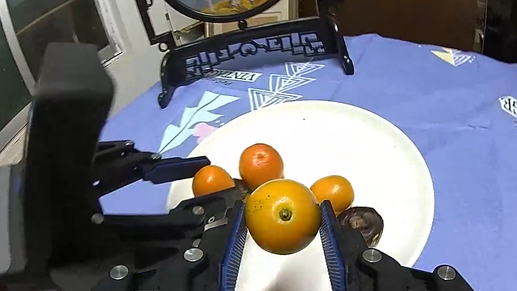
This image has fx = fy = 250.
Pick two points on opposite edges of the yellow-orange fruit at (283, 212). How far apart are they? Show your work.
Actual size ~ 3.5 cm
Endpoints: (283, 179), (283, 255)
Size in the image = 255 - 179 = 76 px
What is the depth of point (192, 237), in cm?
12.7
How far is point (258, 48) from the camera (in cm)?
49.2
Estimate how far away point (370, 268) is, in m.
0.068
